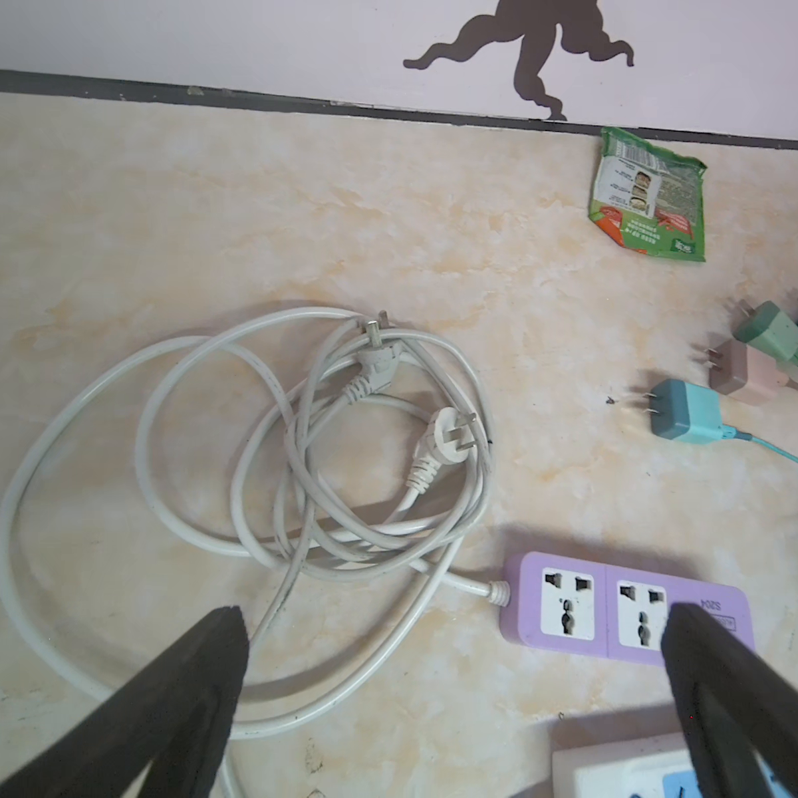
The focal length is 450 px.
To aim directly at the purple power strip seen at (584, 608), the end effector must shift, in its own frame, down.
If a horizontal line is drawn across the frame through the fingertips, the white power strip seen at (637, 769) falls below it.
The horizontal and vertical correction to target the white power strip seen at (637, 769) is 102 millimeters right and 197 millimeters down.
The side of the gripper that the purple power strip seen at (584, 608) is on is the right.
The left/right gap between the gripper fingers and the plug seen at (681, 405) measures 182 millimeters right.
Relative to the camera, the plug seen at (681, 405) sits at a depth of 346 millimeters.
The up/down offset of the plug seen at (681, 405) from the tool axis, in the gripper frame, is 85 millimeters down.
